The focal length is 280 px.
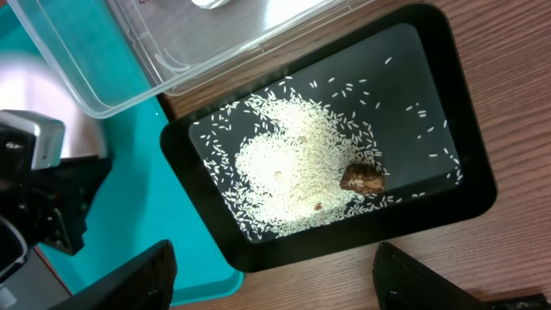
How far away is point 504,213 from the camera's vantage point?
0.272 m

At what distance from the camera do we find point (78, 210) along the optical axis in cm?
25.7

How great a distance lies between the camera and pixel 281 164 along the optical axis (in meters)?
0.301

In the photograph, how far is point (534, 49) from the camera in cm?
22.5

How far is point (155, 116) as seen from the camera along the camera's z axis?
31.7 cm

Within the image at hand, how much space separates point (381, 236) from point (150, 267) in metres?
0.257

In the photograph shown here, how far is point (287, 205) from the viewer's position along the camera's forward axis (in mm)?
317

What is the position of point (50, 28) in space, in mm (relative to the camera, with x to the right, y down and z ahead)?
(-166, -93, 206)

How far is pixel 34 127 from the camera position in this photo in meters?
0.220

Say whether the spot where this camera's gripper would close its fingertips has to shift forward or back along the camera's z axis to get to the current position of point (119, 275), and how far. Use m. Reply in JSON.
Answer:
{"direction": "back", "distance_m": 0.027}

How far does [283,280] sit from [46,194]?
0.274 m

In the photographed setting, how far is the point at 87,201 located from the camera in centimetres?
30.0

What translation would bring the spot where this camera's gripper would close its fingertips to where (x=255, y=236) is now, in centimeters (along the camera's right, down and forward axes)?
(-2.2, 6.6, 24.8)

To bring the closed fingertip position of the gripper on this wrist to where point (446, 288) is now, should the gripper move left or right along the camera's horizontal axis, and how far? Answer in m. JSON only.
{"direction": "right", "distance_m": 0.039}

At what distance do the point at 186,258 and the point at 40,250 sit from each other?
26.6 cm

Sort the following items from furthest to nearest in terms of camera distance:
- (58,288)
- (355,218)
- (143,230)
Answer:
(58,288)
(143,230)
(355,218)

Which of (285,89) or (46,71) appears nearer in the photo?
(285,89)

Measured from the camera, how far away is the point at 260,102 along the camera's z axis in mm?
285

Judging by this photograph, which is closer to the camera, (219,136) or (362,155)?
(362,155)

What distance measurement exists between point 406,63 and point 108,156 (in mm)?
348

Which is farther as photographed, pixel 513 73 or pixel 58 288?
pixel 58 288

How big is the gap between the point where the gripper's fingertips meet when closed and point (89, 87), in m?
0.206

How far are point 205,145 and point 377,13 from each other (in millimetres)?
214

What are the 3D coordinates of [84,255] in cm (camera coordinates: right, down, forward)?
(-28.7, 15.5, 42.2)

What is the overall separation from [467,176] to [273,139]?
19.1 centimetres

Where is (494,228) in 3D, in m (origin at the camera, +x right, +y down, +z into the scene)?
(0.223, 0.075, 0.279)

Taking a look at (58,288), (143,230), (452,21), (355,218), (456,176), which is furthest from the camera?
(58,288)
